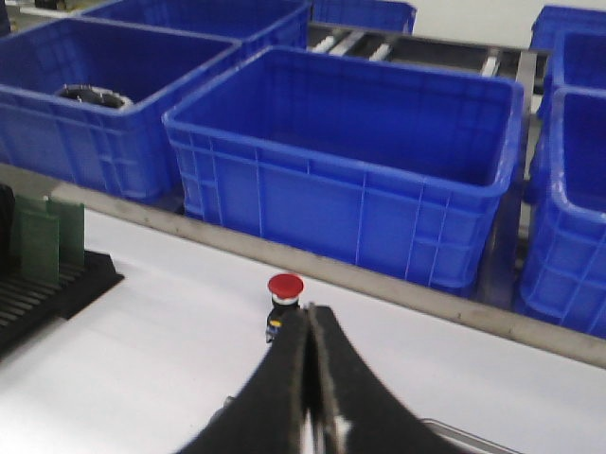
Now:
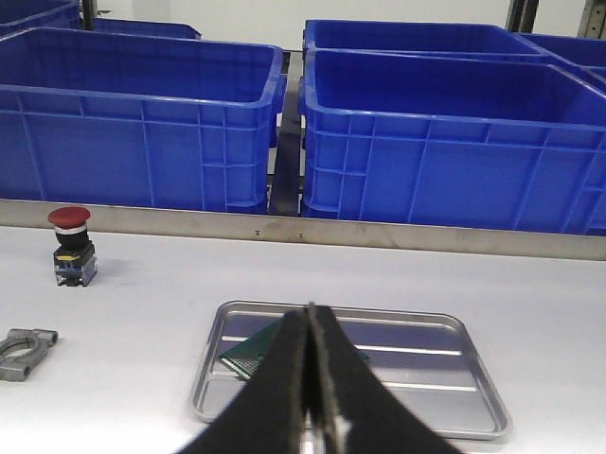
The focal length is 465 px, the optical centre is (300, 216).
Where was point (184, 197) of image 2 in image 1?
[387, 260]
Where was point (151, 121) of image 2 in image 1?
[371, 189]
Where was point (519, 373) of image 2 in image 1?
out of view
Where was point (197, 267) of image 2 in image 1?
[391, 346]
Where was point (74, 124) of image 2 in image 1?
[299, 179]
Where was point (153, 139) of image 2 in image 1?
[370, 205]
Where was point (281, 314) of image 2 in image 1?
[479, 445]
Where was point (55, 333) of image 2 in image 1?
hidden
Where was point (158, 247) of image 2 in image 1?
[355, 307]
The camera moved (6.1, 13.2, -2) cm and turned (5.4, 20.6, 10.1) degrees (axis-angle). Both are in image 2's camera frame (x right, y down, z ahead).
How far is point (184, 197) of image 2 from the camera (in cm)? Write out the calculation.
Match in image 1: (387, 260)
Lens distortion: small
With the camera's turn undone = (387, 260) rotated by (-5.4, -20.6, -10.1) degrees = (229, 303)
Parallax in y = 303 - 197 = 106 px
Pixels from centre = 303 - 216 = 87 px
Depth = (focal length * move down - pixels from centre * move ahead) / parallax = (465 * 13.2 - 87 * (-2)) / 106 = (6138 - (-174)) / 106 = 6312 / 106 = 59.5 cm
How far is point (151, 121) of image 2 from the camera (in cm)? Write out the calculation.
Match in image 1: (371, 189)
Lens distortion: small
With the camera's turn undone = (371, 189) rotated by (-5.4, -20.6, -10.1) degrees = (201, 236)
Parallax in y = 236 - 121 = 115 px
Pixels from centre = 236 - 216 = 20 px
Depth = (focal length * move down - pixels from centre * move ahead) / parallax = (465 * 13.2 - 20 * (-2)) / 115 = (6138 - (-40)) / 115 = 6178 / 115 = 53.7 cm
